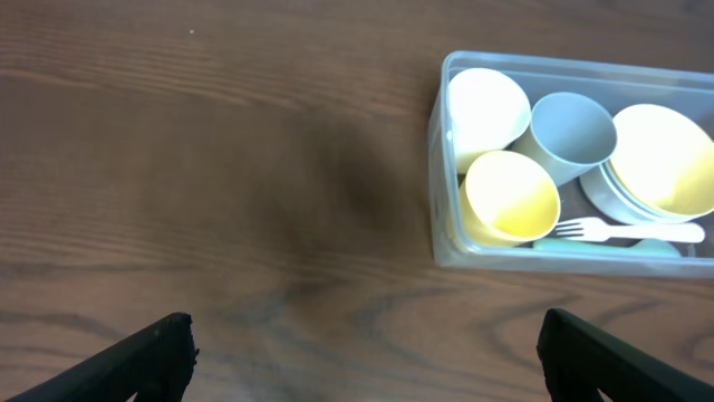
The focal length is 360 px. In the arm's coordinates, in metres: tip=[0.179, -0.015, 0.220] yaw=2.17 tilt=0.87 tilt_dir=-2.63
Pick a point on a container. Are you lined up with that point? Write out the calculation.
Container: at (620, 87)
Where the gripper would land if it went straight down: (326, 349)
Gap right in the picture ≈ 0.270 m
Gap up in the picture ≈ 0.237 m
Picture right, in the arm's axes = (cos(yaw), sin(yaw)) = (cos(2.17), sin(2.17)) = (-0.564, 0.826)
Picture up, in the arm's axes = (-sin(yaw), cos(yaw)) = (-0.826, -0.564)
Move = gap right × picture right + gap up × picture up = 0.270 × (-0.564, 0.826) + 0.237 × (-0.826, -0.564) = (-0.348, 0.089) m
Target = tip + move = (0.179, -0.015) + (-0.348, 0.089) = (-0.169, 0.074) m
Length of the move = √((-0.348)² + 0.089²) = 0.359 m
Lined up (within 0.02 m)? 0.359 ≥ 0.02, so no
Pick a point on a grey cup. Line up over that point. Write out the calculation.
Grey cup: at (569, 140)
Where the gripper would land if it went straight down: (326, 349)
Gap right in the picture ≈ 0.222 m
Gap up in the picture ≈ 0.188 m
Picture right, in the arm's axes = (cos(yaw), sin(yaw)) = (cos(2.17), sin(2.17)) = (-0.564, 0.826)
Picture up, in the arm's axes = (-sin(yaw), cos(yaw)) = (-0.826, -0.564)
Move = gap right × picture right + gap up × picture up = 0.222 × (-0.564, 0.826) + 0.188 × (-0.826, -0.564) = (-0.280, 0.077) m
Target = tip + move = (0.179, -0.015) + (-0.280, 0.077) = (-0.101, 0.062) m
Length of the move = √((-0.280)² + 0.077²) = 0.290 m
Lined up before moving (within 0.02 m)? 0.290 ≥ 0.02, so no
